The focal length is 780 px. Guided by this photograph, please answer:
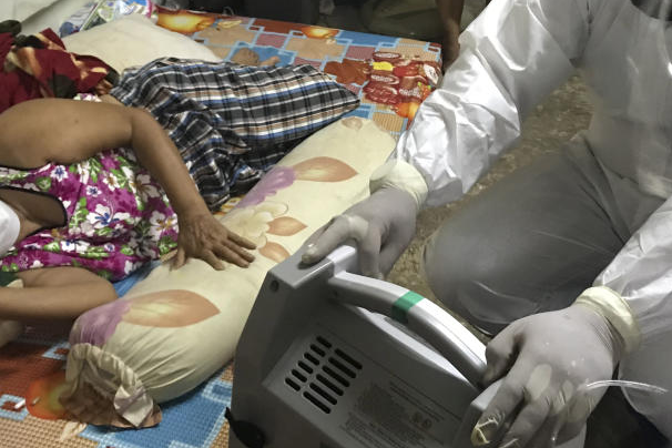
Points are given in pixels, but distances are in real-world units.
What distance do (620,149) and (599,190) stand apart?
11 centimetres

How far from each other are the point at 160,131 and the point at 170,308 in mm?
400

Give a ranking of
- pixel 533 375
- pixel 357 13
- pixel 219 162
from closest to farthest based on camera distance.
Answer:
pixel 533 375, pixel 219 162, pixel 357 13

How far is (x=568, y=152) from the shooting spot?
136cm

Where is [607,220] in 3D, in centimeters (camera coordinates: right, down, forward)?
(45, -1, 129)

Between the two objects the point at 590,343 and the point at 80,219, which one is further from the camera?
the point at 80,219

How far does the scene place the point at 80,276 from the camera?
136 centimetres

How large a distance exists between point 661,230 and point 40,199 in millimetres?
1035

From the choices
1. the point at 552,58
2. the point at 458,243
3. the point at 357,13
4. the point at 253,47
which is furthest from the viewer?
the point at 357,13

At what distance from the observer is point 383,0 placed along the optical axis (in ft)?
9.50

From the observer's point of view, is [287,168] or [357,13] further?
[357,13]

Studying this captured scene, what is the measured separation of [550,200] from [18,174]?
3.07 ft

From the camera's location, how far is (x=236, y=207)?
149 centimetres

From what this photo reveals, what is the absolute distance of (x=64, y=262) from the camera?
1.39m

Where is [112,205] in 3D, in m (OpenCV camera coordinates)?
(-0.42, -0.03, 1.46)

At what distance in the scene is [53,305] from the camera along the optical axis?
127cm

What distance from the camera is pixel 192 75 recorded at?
5.47 feet

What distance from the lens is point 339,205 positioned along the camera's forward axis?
148 centimetres

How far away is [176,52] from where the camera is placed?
6.13ft

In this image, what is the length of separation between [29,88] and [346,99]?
67cm

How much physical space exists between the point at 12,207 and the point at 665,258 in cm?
107

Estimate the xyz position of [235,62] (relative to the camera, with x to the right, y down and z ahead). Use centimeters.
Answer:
(-26, -42, 200)

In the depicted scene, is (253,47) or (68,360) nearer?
(68,360)
